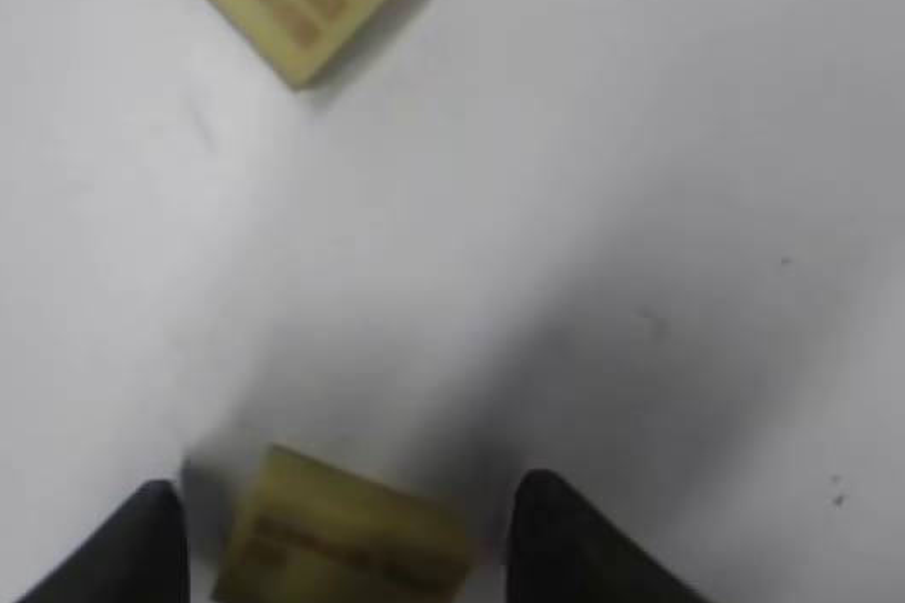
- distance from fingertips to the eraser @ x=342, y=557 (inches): 0.5
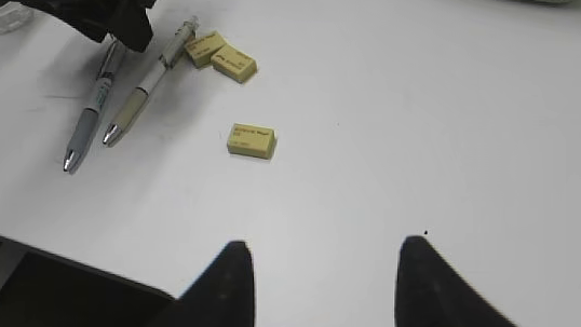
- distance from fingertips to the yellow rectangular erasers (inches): 10.4
